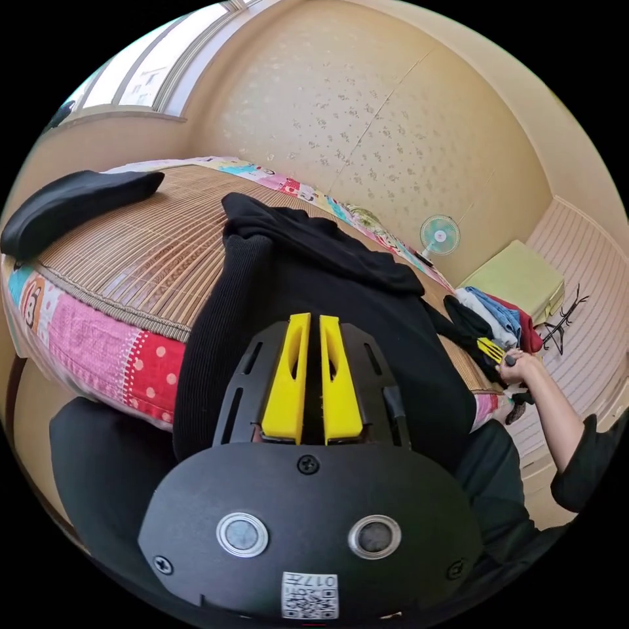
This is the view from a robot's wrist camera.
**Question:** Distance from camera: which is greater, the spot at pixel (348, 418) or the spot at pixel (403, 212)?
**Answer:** The spot at pixel (403, 212).

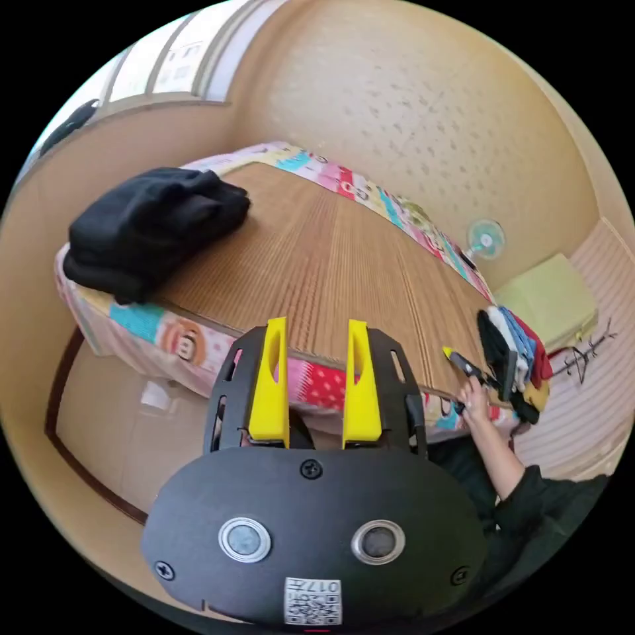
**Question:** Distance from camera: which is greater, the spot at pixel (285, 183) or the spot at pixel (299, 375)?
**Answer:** The spot at pixel (285, 183).

